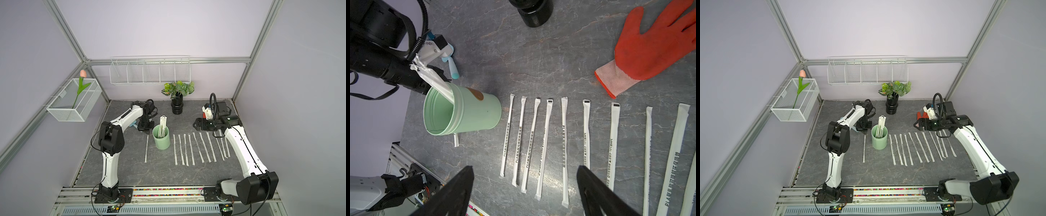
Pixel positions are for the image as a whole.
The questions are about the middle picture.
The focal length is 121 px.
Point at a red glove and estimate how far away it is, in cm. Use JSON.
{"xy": [649, 48], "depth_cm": 23.2}
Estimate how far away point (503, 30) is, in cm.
39.8
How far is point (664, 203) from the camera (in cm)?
21.3
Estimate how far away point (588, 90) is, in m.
0.280
